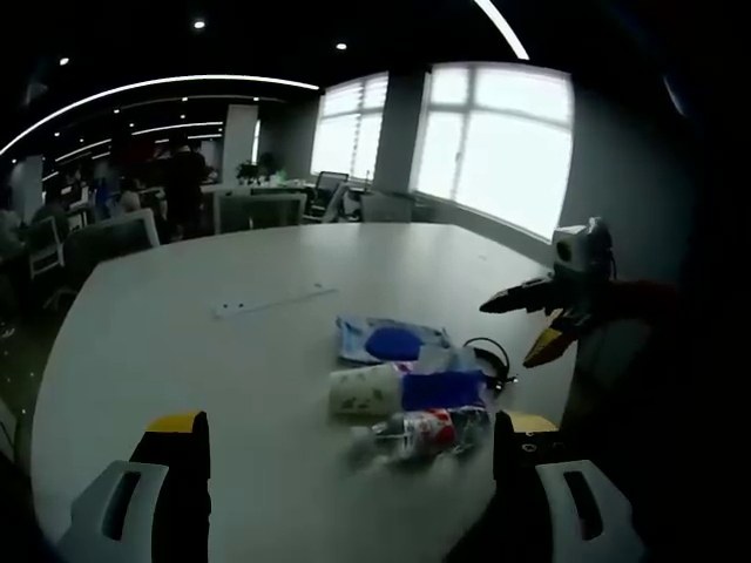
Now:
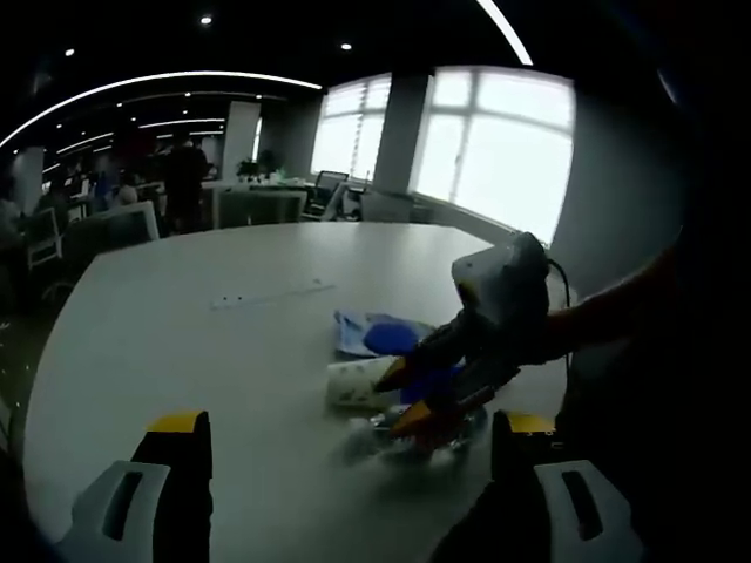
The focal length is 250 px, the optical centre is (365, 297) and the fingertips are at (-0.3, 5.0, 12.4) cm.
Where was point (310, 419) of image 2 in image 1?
[312, 426]
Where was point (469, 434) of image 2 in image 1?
[472, 437]
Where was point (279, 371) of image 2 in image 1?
[282, 379]
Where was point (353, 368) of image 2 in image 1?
[354, 376]
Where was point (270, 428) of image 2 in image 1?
[273, 436]
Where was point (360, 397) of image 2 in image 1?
[362, 404]
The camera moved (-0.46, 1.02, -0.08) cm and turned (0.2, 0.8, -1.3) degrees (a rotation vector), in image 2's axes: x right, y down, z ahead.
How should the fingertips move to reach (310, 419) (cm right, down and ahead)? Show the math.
In image 1: (312, 426)
Lens distortion: too large to triangulate
Depth ≈ 28.6 cm
Right of the camera ≈ -7.0 cm
Down from the camera ≈ 15.5 cm
Offset = (right, down, depth) - fingertips = (-7.0, 15.5, 28.6) - (-0.3, 5.0, 12.4) = (-6.7, 10.5, 16.2) cm
Between the fingers? no
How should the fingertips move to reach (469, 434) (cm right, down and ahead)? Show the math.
In image 1: (472, 437)
Lens distortion: too large to triangulate
Depth ≈ 28.5 cm
Right of the camera ≈ 14.4 cm
Down from the camera ≈ 18.9 cm
Offset = (right, down, depth) - fingertips = (14.4, 18.9, 28.5) - (-0.3, 5.0, 12.4) = (14.7, 13.9, 16.1) cm
Between the fingers? no
